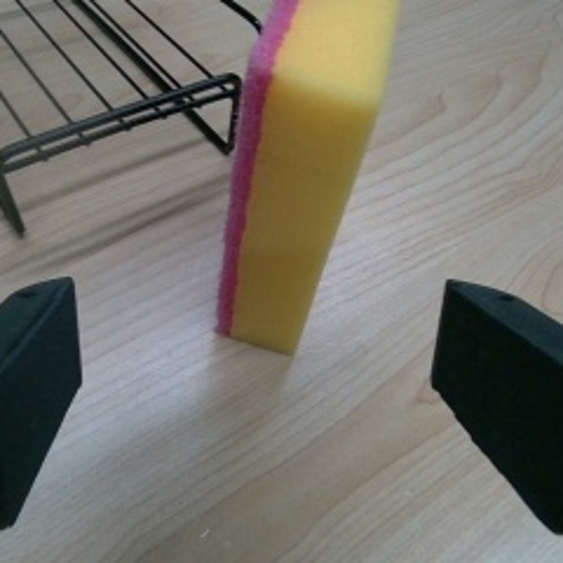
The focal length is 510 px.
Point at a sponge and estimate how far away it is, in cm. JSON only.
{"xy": [317, 71], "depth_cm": 10.5}
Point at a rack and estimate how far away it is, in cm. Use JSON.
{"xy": [57, 52], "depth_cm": 29.4}
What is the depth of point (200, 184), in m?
0.240
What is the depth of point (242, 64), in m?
0.301
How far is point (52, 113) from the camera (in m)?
0.262
